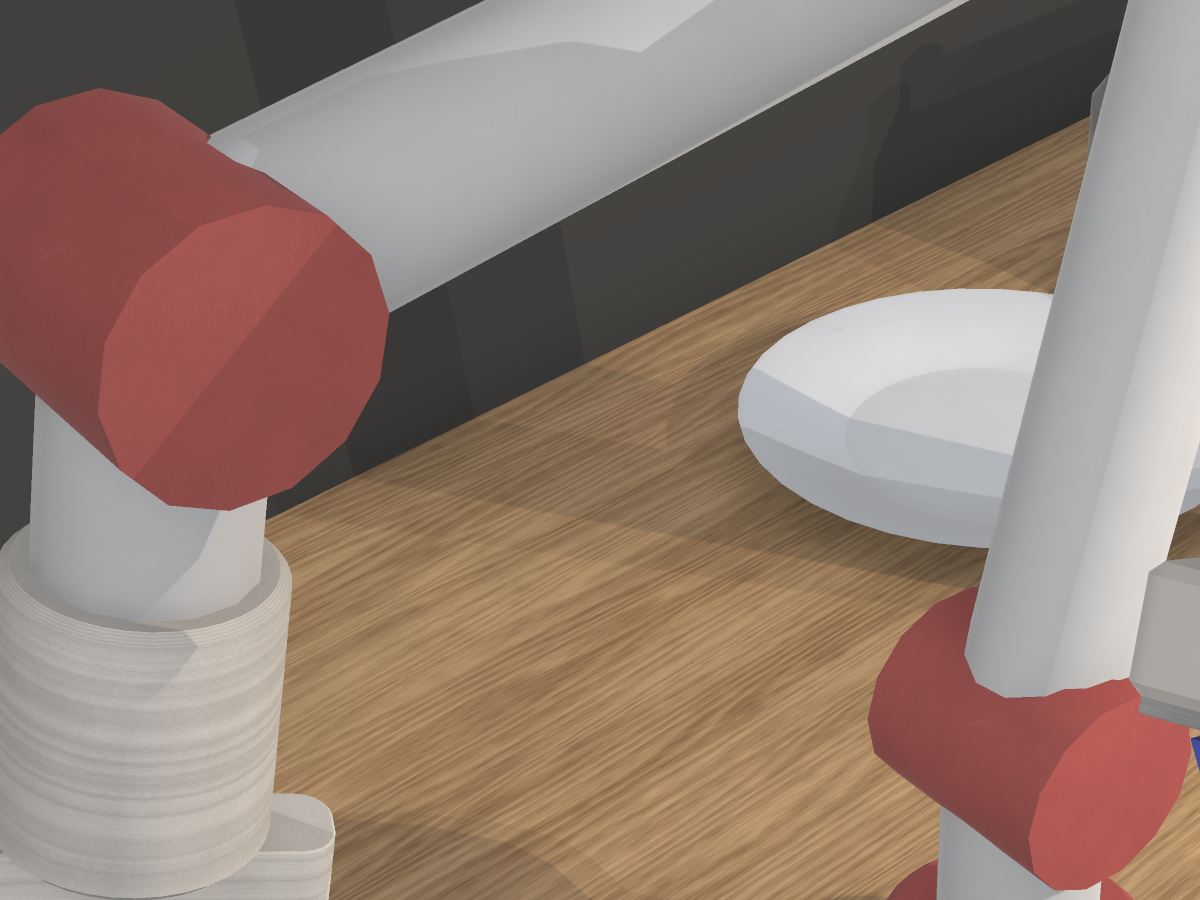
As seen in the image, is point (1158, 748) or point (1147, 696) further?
point (1158, 748)

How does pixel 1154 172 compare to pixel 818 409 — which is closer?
pixel 1154 172

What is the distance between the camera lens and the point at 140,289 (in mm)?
580

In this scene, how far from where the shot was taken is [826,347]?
135.4 cm

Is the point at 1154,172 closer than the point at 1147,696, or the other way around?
the point at 1147,696

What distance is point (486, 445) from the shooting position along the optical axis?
131.5 centimetres

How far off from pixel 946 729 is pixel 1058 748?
44 millimetres

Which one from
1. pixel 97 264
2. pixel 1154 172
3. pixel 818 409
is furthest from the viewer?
pixel 818 409

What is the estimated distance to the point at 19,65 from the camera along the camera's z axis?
1.080 m

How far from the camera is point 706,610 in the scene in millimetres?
1194

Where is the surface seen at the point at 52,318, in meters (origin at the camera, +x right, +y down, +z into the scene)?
(-0.118, -0.028, 0.599)

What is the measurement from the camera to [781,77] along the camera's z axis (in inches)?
27.07

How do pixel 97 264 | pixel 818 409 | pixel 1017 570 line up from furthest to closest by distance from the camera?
pixel 818 409 > pixel 1017 570 > pixel 97 264

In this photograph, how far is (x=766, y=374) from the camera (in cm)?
132.6

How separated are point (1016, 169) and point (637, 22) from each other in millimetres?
921

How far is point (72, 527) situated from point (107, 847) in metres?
0.081

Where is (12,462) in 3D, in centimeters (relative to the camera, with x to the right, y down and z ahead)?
(-24.3, 0.5, 115.0)

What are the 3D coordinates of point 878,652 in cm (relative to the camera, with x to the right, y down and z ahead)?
(11.6, 8.5, 116.4)

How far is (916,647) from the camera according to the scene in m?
0.917

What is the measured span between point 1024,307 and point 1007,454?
11.8 cm

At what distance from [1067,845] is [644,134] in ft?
1.092

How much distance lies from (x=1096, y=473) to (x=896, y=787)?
266 mm

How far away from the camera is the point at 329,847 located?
701 millimetres
